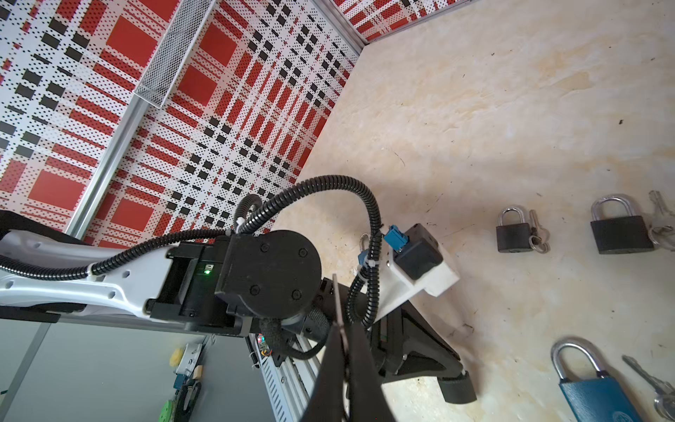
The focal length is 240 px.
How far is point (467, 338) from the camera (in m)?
0.269
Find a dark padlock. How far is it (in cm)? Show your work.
Location: (512, 233)
Opposite edges: (511, 205), (515, 252)
Span in the image = √((515 - 511)² + (252 - 205)²) = 47 px
Actual span ≈ 5.5 cm
Distance from the camera = focal length · actual span / span in the image = 240 · 5.5 / 47 = 28.1 cm
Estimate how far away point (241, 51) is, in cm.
65.6
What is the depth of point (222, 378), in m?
0.636
